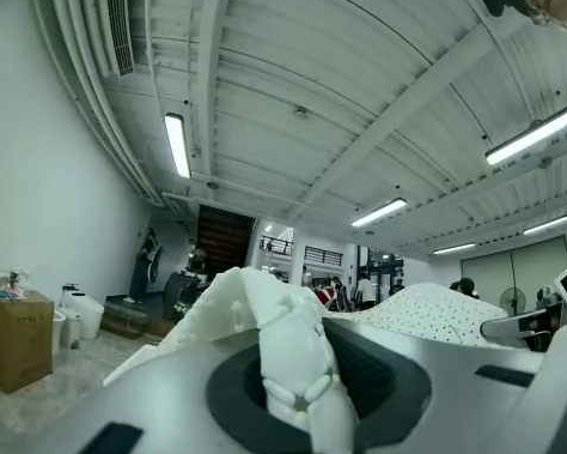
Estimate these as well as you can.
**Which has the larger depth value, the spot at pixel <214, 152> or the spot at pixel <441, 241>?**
Looks like the spot at pixel <441, 241>.

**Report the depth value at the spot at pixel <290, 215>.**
3.77 m from the camera.

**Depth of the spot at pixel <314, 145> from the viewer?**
Depth: 2.07 m.

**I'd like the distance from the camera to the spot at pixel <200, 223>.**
About 4.05 m from the camera.

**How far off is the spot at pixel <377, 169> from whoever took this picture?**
The spot at pixel <377, 169> sits about 2.18 m away.

